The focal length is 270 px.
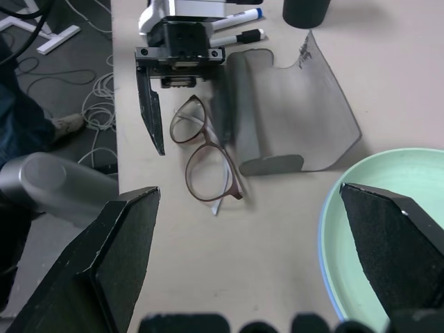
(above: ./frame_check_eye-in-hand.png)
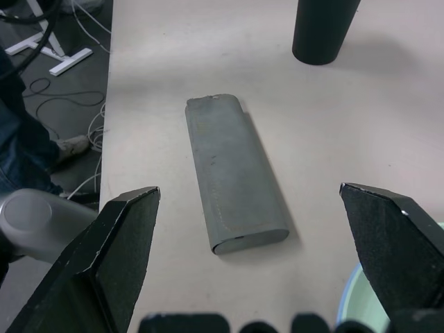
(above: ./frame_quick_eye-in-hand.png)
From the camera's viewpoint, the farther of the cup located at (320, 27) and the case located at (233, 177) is the cup.
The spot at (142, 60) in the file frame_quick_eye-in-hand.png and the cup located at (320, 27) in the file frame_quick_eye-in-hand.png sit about 22.0 centimetres from each other.
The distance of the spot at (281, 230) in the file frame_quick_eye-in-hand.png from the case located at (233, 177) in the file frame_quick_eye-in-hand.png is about 5.6 centimetres.
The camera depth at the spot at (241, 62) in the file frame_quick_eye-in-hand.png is 33.8 centimetres.
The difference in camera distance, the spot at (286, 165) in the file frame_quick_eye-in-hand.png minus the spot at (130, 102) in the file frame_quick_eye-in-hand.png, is -6.3 centimetres.
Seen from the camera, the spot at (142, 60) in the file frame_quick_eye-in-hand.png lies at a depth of 35.4 centimetres.
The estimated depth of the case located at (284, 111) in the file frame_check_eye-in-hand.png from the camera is 27.2 centimetres.
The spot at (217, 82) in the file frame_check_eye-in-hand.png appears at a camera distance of 28.9 centimetres.
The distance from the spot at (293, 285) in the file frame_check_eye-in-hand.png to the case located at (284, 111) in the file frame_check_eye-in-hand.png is 15.9 centimetres.
